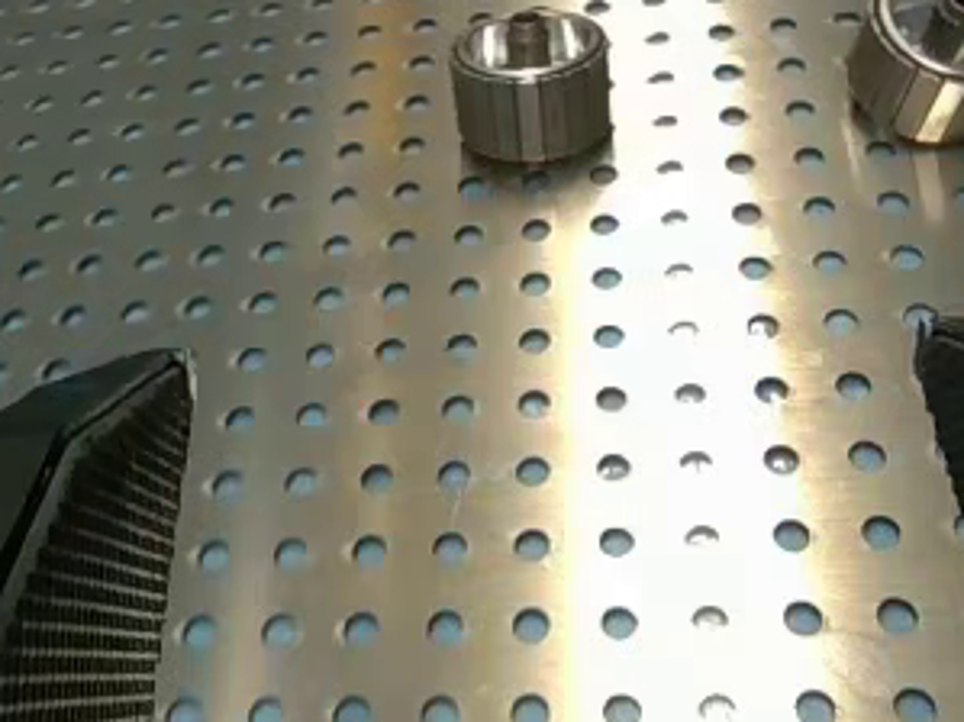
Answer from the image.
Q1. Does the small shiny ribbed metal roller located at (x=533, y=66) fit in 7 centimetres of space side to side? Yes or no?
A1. Yes.

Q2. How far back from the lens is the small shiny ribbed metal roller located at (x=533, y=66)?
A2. Around 30.3 centimetres.

